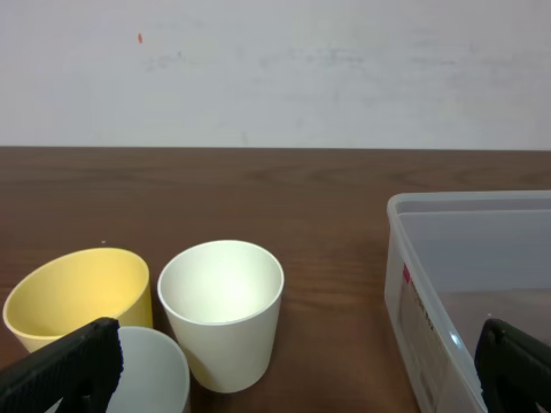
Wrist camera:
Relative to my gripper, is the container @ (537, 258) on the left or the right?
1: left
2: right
2

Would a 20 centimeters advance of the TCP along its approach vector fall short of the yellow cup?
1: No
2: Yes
1

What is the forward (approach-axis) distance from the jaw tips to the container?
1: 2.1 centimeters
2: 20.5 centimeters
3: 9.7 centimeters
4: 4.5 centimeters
2

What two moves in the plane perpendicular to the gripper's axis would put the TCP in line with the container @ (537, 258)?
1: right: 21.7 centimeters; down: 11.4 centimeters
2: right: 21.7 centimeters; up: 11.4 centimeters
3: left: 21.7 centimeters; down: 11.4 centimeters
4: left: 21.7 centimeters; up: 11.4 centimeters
1

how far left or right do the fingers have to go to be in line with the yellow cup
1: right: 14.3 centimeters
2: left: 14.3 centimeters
2

